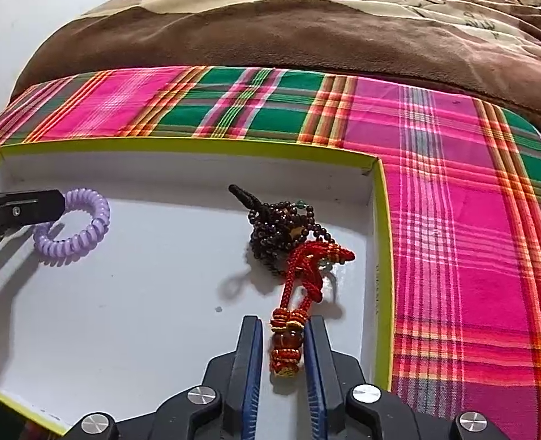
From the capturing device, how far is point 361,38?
567mm

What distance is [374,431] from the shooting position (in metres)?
0.064

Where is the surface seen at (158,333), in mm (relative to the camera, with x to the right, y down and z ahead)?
(-48, 48, 139)

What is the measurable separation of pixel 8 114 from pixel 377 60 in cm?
56.8

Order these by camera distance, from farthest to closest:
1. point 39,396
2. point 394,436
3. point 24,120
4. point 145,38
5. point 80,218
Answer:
point 145,38
point 24,120
point 80,218
point 39,396
point 394,436

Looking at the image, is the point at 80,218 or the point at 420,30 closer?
the point at 80,218

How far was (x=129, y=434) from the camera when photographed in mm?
65

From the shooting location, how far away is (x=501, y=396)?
10.8 centimetres

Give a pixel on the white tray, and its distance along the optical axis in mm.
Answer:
(147, 330), 140 mm

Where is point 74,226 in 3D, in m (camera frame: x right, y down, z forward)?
(-0.117, 0.002, 0.185)

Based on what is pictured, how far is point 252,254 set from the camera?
165 millimetres

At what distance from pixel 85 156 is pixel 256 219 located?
128 mm

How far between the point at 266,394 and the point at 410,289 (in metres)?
0.080

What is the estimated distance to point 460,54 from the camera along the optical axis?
1.790ft

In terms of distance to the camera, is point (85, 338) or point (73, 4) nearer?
point (85, 338)

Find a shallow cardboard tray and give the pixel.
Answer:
[382,257]

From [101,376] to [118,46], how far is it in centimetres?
70.0

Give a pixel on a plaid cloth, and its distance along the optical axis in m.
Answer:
(464, 223), 0.174 m

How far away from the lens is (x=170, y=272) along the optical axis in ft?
0.525

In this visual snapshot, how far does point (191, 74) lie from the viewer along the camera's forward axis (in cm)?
32.0

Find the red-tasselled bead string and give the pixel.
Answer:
(288, 251)
